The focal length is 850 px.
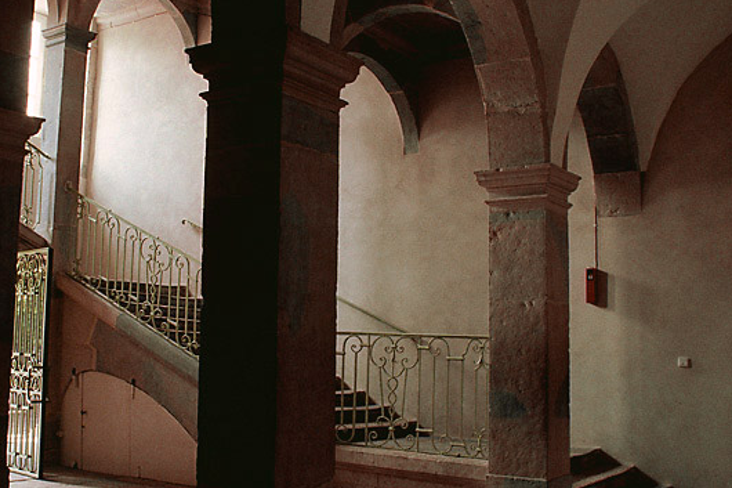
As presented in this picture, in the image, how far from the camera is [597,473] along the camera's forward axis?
7561 millimetres

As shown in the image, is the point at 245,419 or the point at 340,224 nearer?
the point at 245,419

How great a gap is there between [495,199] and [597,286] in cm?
247

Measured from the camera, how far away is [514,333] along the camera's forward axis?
6045mm

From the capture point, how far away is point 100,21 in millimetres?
11693

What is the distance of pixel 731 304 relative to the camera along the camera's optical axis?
24.7ft

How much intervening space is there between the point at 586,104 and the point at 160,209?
222 inches

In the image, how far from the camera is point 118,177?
11.4 metres

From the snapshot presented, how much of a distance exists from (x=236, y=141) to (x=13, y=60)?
2207 millimetres

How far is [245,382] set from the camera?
3.57 meters

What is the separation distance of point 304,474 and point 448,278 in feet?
18.5

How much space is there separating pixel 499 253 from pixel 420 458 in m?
1.72

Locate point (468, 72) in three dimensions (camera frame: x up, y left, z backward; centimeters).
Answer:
(185, -111, -912)

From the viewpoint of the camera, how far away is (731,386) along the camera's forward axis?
7487 millimetres

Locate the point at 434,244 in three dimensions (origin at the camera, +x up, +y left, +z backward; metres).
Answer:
(0.00, -0.74, -9.23)

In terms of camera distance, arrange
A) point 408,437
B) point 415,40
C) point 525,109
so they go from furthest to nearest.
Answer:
1. point 415,40
2. point 408,437
3. point 525,109

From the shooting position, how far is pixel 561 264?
6.26 m

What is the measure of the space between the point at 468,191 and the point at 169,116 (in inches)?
167

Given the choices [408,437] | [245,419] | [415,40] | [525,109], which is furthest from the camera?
[415,40]

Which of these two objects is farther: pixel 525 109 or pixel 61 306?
pixel 61 306

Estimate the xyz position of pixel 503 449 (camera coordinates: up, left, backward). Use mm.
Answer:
(-1442, -963, -5987)

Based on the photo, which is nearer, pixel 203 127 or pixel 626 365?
pixel 626 365

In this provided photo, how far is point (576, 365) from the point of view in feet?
27.5
